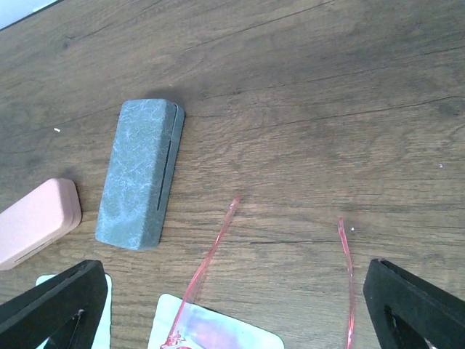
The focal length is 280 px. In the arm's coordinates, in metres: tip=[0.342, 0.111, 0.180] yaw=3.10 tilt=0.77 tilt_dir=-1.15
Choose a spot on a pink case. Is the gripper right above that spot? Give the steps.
Pink case: pixel (47, 214)
Where the gripper would land: (313, 256)
Error right in the image: about -0.309 m
Error up in the image: about 0.044 m
Image right, in the arm's axes = (cos(yaw), sin(yaw)) = (cos(3.10), sin(3.10)) = (-0.999, 0.042)
Image up, in the arm's axes = (-sin(yaw), cos(yaw)) = (-0.042, -0.999)
Move = error right * image right + error up * image up = -0.309 * (-0.999, 0.042) + 0.044 * (-0.042, -0.999) = (0.307, -0.057) m
Target = tip + move = (0.342, 0.111) + (0.307, -0.057) = (0.649, 0.054) m
Distance to move = sqrt(0.307^2 + (-0.057)^2) = 0.312 m
Lined up (within 0.02 m)? 0.312 >= 0.02, so no
